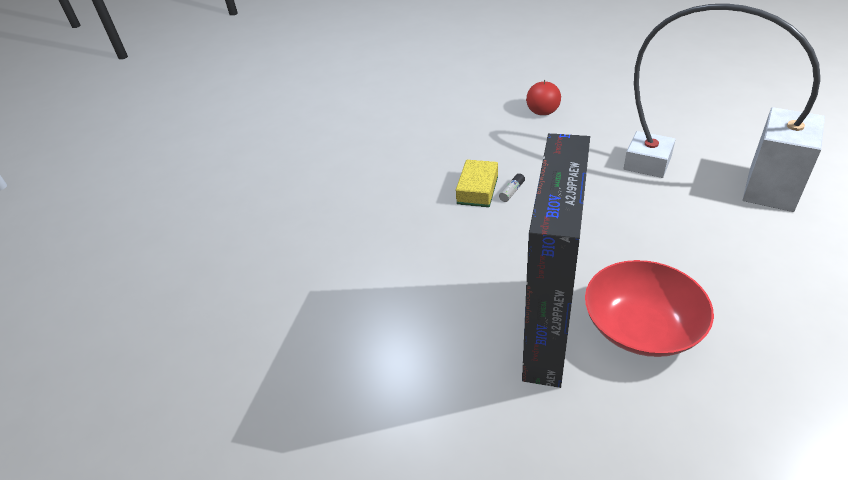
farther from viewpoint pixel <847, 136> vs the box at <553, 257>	Pixel <847, 136>.
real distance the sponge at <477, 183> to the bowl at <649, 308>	0.388 m.
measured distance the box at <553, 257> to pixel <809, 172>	0.608 m.
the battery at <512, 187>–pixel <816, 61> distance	0.516 m.
